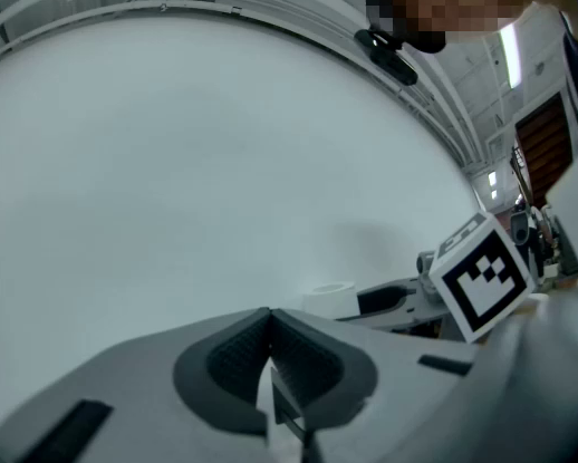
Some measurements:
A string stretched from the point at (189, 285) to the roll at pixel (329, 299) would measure 6.3 inches.
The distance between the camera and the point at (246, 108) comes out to 11.5 inches.
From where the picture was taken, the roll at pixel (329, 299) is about 6.9 inches away.
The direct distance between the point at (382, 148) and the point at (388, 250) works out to 15.2 inches.
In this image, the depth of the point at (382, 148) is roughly 20.6 inches.
